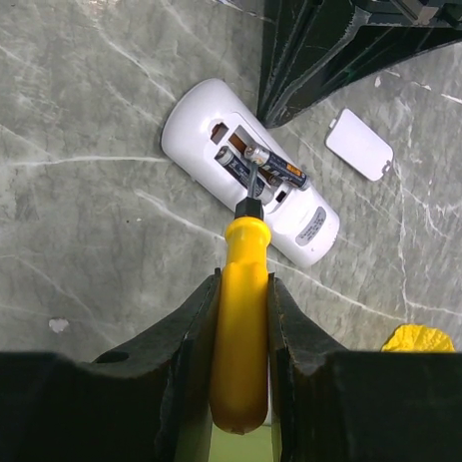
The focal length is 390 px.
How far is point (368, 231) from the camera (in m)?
0.320
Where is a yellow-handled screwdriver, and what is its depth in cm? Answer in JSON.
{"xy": [240, 353], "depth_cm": 11.6}
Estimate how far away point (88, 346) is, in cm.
21.9
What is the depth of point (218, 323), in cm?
12.7
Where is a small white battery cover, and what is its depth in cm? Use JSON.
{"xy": [351, 140], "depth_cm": 26.4}
